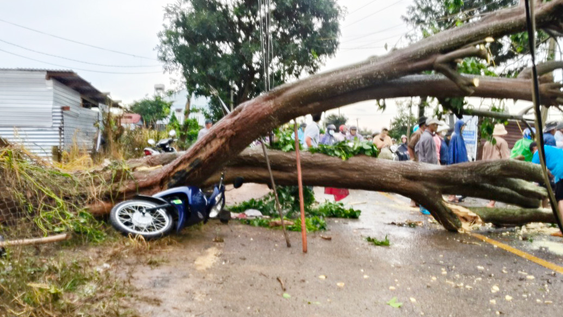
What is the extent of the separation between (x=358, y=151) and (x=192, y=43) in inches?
722

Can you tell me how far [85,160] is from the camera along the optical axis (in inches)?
281

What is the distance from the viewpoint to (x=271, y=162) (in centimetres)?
706

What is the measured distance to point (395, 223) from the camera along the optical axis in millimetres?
8083

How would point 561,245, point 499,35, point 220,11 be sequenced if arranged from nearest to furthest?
point 499,35 < point 561,245 < point 220,11

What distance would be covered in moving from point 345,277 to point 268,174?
2.68 m

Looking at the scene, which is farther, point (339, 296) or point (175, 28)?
point (175, 28)

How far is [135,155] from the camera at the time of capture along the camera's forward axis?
15386 mm

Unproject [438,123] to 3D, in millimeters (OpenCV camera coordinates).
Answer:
(3497, -780, 9892)

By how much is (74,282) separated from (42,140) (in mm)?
16229

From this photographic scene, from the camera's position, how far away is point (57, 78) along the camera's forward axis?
734 inches

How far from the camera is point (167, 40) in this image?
23.9 meters

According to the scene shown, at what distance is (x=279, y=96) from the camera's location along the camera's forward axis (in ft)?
19.6

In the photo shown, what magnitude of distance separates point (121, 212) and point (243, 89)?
18.4 m

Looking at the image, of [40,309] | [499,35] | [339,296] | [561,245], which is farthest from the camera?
[561,245]

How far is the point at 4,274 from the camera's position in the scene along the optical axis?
3.71 m

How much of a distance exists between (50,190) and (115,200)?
2.86 feet

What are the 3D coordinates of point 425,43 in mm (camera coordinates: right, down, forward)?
(1759, -1403, 5447)

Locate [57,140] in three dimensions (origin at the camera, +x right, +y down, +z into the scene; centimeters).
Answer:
(-887, -70, 1845)

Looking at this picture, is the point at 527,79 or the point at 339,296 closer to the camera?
the point at 339,296

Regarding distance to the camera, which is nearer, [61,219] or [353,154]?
[61,219]

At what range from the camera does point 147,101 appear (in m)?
52.4

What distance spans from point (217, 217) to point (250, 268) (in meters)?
2.10
